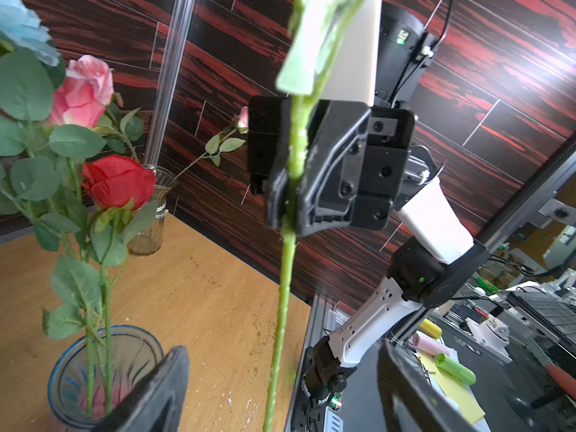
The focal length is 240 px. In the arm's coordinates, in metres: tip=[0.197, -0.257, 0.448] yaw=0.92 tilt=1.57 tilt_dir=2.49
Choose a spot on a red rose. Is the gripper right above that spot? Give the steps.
Red rose: pixel (118, 180)
Spot straight below the gripper: below the image
Gap right in the image ≈ -0.156 m
Gap up in the image ≈ 0.183 m
Image right, in the arm's axes = (cos(yaw), sin(yaw)) = (cos(0.92), sin(0.92)) = (0.606, 0.796)
Image up, in the arm's axes = (-sin(yaw), cos(yaw)) = (-0.796, 0.606)
Move = gap right · image right + gap up · image up = -0.156 · (0.606, 0.796) + 0.183 · (-0.796, 0.606) = (-0.240, -0.013) m
Target = tip + move = (0.197, -0.257) + (-0.240, -0.013) = (-0.043, -0.270) m
Length of the move = √((-0.240)² + (-0.013)²) = 0.240 m
Lined up (within 0.02 m)? 0.240 ≥ 0.02, so no
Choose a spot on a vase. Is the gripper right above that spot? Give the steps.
Vase: pixel (137, 351)
Spot straight below the gripper: below the image
Gap right in the image ≈ -0.080 m
Gap up in the image ≈ 0.131 m
Image right, in the arm's axes = (cos(yaw), sin(yaw)) = (cos(0.92), sin(0.92)) = (0.606, 0.796)
Image up, in the arm's axes = (-sin(yaw), cos(yaw)) = (-0.796, 0.606)
Move = gap right · image right + gap up · image up = -0.080 · (0.606, 0.796) + 0.131 · (-0.796, 0.606) = (-0.153, 0.016) m
Target = tip + move = (0.197, -0.257) + (-0.153, 0.016) = (0.044, -0.241) m
Length of the move = √((-0.153)² + 0.016²) = 0.154 m
Lined up (within 0.02 m)? 0.154 ≥ 0.02, so no
